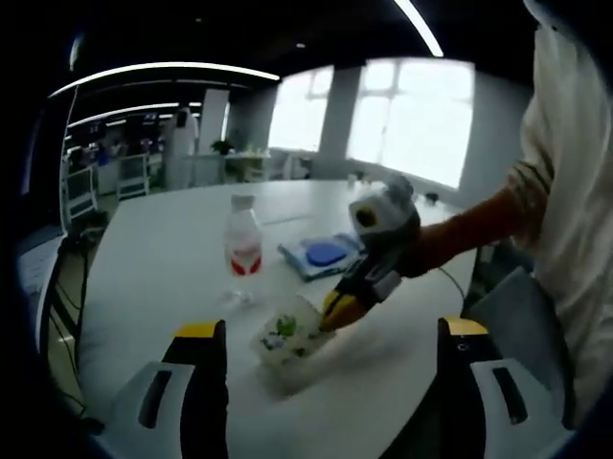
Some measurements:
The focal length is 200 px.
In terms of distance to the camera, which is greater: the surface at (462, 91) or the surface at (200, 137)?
The surface at (200, 137) is deeper.
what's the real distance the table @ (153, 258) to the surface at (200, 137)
~5.48 meters
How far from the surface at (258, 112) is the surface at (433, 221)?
Around 5.11 meters, point to point.
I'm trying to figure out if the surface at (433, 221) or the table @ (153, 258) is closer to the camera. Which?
It looks like the table @ (153, 258) is nearer.
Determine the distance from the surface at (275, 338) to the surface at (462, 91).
Straight line: 2.90 meters.
